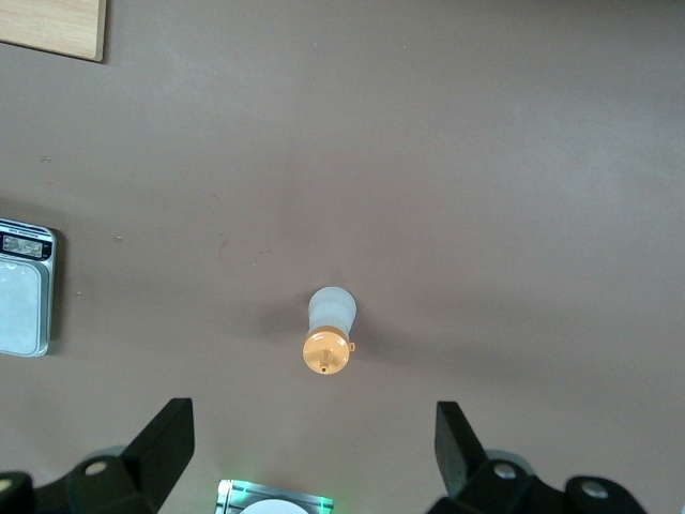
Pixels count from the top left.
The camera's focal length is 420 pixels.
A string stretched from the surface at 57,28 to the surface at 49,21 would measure 1.1 cm.
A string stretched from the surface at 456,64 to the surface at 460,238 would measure 23.5 cm.
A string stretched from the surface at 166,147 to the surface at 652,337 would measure 77.3 cm.
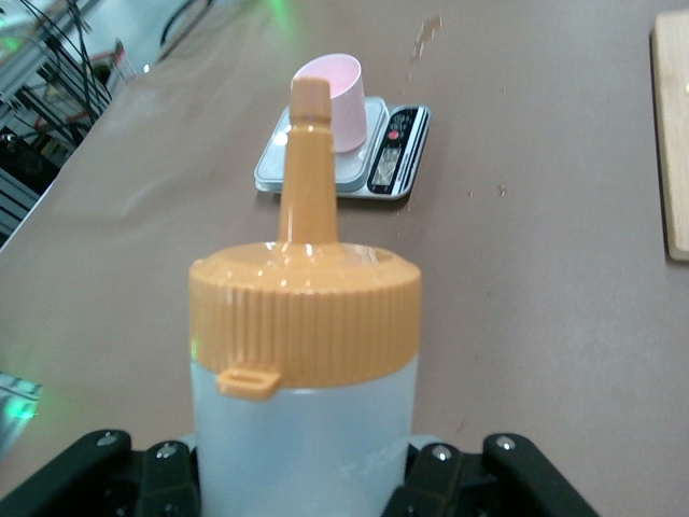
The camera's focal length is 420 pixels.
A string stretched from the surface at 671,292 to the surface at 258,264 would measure 39.1 cm.
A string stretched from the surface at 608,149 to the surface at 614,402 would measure 26.4 cm.
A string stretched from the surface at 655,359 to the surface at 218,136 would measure 61.2 cm.
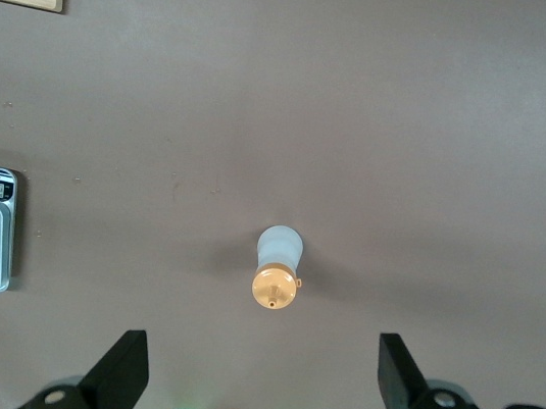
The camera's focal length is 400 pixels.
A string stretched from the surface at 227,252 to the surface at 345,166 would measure 23.1 cm.
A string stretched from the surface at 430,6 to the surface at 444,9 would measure 2.1 cm.
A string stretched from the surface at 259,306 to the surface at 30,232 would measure 38.9 cm.
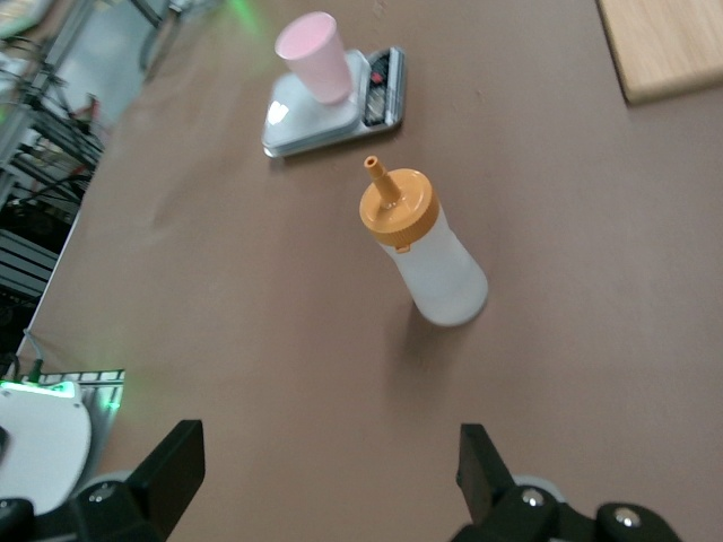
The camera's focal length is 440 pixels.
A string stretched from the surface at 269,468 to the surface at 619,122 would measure 48.7 cm.
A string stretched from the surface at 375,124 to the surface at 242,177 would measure 22.4 cm.
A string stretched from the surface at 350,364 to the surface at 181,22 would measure 98.2 cm.
